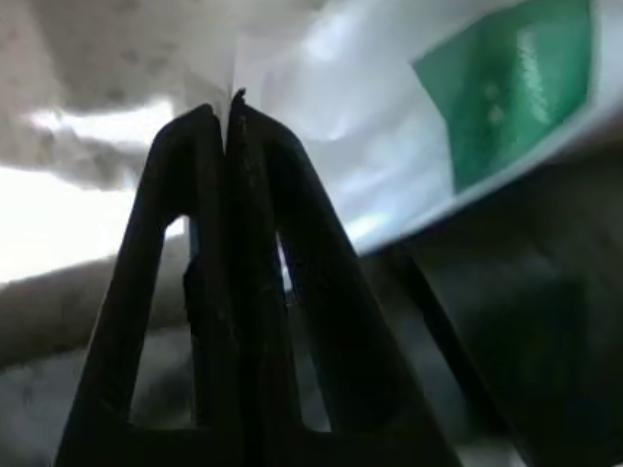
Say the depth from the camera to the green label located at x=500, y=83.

16.0 cm

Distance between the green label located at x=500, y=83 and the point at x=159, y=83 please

5.5 cm

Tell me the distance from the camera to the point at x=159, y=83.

15.2 cm

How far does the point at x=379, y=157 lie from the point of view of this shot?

16.0 cm

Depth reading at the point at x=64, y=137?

15.3 cm

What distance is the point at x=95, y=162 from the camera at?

15.7 cm

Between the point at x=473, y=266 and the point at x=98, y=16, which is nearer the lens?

the point at x=98, y=16

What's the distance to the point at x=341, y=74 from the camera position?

15.4 cm

